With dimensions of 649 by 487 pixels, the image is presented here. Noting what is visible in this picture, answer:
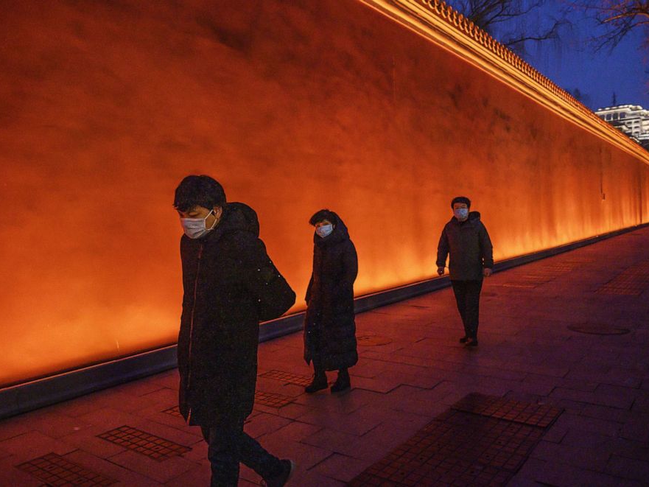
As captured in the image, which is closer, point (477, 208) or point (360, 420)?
point (360, 420)

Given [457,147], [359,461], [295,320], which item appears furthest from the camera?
[457,147]

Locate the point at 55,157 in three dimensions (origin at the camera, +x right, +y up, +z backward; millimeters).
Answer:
(-2668, 856, -4971)

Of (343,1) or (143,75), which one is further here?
(343,1)

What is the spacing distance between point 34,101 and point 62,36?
768mm

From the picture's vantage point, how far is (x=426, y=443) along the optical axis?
3481 millimetres

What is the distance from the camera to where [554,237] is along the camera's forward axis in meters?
18.7

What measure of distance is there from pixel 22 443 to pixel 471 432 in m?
3.37

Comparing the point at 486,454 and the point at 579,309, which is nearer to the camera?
the point at 486,454

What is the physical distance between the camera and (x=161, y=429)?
3.97 metres

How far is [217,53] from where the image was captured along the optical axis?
6605mm

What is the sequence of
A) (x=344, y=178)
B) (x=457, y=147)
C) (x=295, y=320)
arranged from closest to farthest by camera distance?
(x=295, y=320), (x=344, y=178), (x=457, y=147)

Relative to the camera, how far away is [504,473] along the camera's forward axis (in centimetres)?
301

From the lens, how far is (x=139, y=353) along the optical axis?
550 cm

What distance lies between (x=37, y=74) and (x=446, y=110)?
9.22 m

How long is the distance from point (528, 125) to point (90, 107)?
15072 millimetres

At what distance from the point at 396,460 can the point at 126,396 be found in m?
2.81

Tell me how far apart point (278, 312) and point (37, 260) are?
3.48 meters

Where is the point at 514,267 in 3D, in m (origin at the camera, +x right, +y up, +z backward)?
(5.53, -0.69, -14.53)

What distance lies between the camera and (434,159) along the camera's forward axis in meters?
11.5

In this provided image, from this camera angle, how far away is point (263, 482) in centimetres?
306

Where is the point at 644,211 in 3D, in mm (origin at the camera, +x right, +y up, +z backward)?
(23932, 2426, -37382)

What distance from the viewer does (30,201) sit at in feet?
15.8
